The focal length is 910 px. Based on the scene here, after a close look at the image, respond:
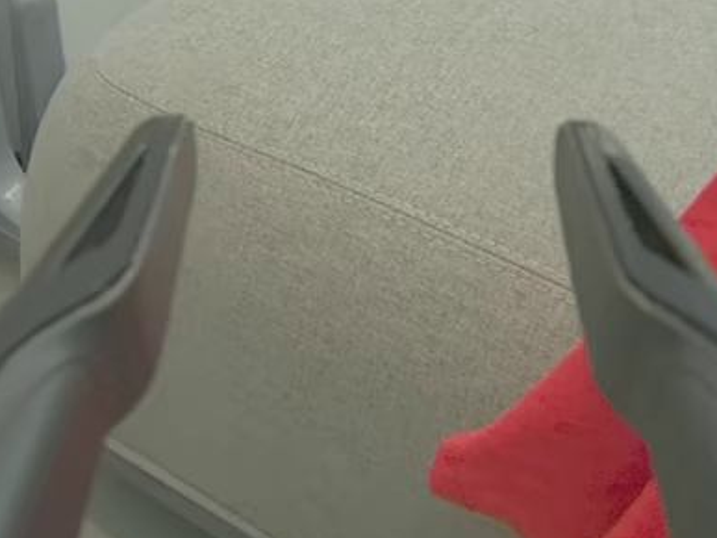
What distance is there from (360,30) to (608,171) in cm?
38.7

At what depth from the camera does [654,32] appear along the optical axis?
0.479 metres

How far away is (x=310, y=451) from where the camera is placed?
0.453 meters

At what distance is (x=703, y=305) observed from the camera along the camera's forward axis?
83 millimetres

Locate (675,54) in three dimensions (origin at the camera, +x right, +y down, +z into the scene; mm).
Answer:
(168, -112, 465)

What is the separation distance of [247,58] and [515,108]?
5.50 inches

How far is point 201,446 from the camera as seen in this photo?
1.644ft

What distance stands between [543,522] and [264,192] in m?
0.191

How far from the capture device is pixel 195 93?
44.7 cm

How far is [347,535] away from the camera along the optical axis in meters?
0.471

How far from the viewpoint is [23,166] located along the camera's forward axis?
2.614 ft

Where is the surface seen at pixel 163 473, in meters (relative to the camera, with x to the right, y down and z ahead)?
(-0.110, 0.114, 0.542)

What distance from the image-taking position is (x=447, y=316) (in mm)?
389

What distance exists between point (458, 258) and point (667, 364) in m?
0.307

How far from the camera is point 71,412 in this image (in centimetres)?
7.7

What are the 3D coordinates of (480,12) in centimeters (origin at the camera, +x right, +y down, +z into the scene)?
(6.9, -14.2, 48.8)

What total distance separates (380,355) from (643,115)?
0.167 meters

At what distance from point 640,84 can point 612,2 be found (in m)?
0.087
